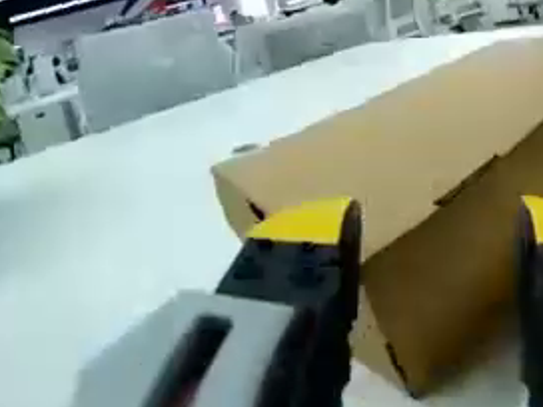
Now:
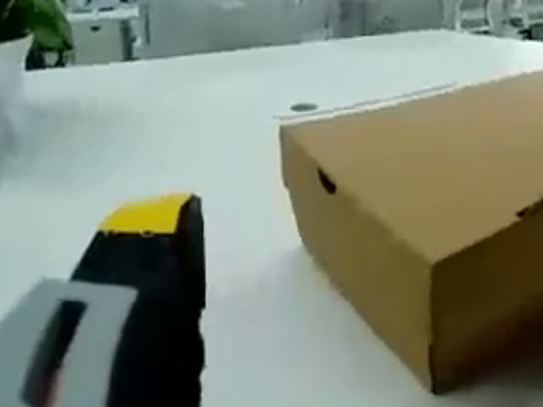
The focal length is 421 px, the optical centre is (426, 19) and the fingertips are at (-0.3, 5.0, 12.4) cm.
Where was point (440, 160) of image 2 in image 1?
[360, 165]
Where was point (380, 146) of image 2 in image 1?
[305, 165]
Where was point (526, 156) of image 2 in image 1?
[444, 143]
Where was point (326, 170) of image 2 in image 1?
[253, 199]
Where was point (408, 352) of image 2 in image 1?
[373, 359]
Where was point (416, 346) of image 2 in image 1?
[377, 350]
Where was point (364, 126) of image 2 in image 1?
[287, 149]
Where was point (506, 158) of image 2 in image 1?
[424, 149]
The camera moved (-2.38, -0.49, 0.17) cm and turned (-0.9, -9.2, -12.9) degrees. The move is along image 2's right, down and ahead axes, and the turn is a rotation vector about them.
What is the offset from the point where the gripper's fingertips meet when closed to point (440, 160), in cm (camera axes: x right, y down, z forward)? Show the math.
In image 1: (360, 165)
Lens distortion: too large to triangulate
Depth by eye ≈ 19.1 cm
Right of the camera ≈ 0.6 cm
Down from the camera ≈ 6.7 cm
Offset = (right, down, depth) - fingertips = (0.6, 6.7, 19.1) - (-0.3, 5.0, 12.4) = (0.9, 1.7, 6.7) cm
Would the fingertips close on that exact spot? no
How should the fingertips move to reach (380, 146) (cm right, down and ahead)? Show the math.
In image 1: (305, 165)
Lens distortion: too large to triangulate
Depth by eye ≈ 20.6 cm
Right of the camera ≈ -2.4 cm
Down from the camera ≈ 6.4 cm
Offset = (right, down, depth) - fingertips = (-2.4, 6.4, 20.6) - (-0.3, 5.0, 12.4) = (-2.1, 1.4, 8.2) cm
Would the fingertips close on that exact spot? no
